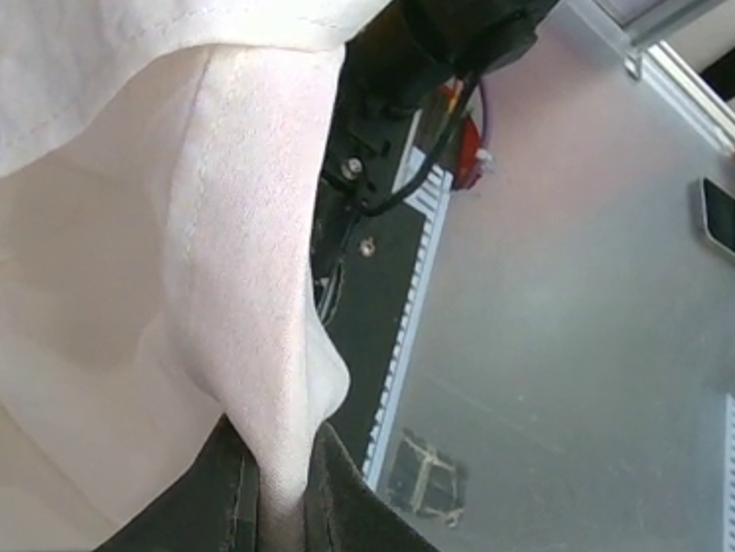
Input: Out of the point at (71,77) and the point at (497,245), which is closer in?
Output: The point at (71,77)
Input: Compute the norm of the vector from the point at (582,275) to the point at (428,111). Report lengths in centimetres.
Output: 18.0 cm
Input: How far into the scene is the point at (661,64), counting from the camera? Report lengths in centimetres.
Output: 83.9 cm
